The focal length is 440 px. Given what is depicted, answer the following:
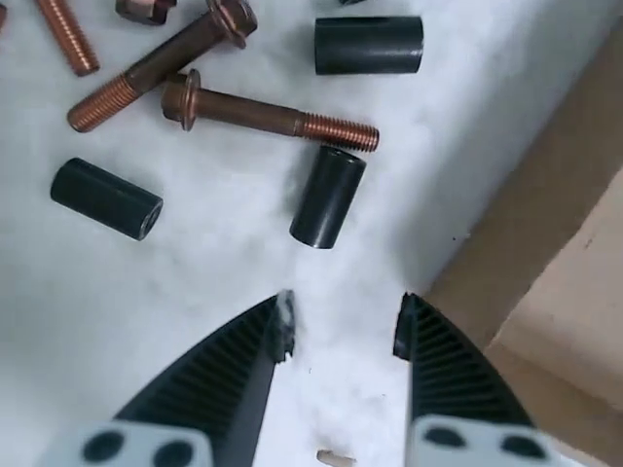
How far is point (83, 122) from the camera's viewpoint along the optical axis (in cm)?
15.7

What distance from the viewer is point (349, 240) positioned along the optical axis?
175mm

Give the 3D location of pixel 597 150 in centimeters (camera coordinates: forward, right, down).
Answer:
(12.2, 7.7, -2.3)

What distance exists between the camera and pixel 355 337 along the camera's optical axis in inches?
7.46

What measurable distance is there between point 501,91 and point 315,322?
11.5 centimetres

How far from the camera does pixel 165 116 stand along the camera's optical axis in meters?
0.151

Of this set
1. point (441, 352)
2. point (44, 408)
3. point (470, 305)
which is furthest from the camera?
point (44, 408)

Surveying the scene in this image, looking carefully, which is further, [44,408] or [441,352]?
[44,408]

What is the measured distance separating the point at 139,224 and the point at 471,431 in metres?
0.128

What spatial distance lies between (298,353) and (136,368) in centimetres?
7.3

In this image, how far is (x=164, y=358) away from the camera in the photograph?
0.642 feet

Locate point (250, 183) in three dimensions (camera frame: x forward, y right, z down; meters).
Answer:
(0.169, -0.027, -0.019)

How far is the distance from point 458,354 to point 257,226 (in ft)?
0.315

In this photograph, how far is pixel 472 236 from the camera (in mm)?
169

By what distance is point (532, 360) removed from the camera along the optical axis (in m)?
0.185

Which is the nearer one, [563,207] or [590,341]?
[563,207]

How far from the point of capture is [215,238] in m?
0.176
